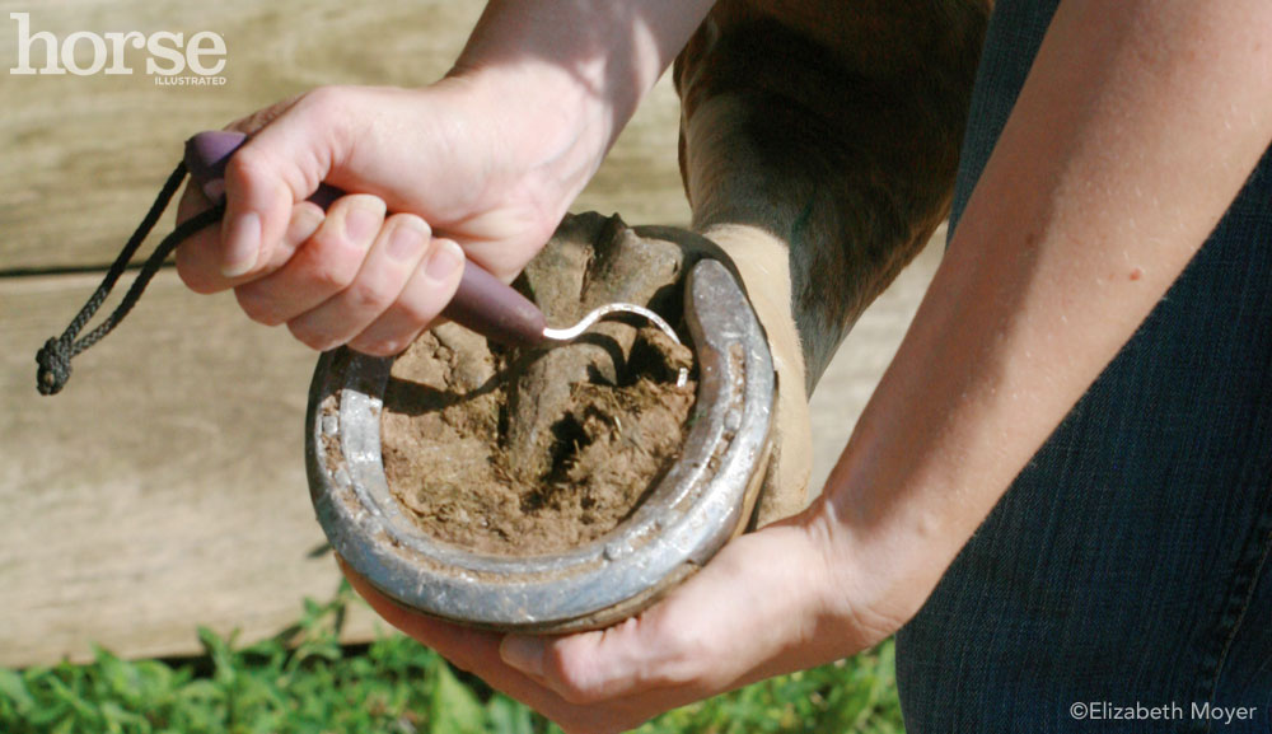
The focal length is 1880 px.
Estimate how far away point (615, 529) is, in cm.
52.5
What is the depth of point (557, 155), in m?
0.576
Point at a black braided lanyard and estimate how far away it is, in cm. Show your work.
Location: (69, 341)
Opposite edges: (38, 387), (183, 163)
Apparent span = √((183 − 38)² + (387 − 163)²) = 267 px
Actual span ≈ 7.5 cm
Depth = focal length × actual span ÷ apparent span = 1880 × 7.5 ÷ 267 = 52.8 cm
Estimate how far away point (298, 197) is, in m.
0.510
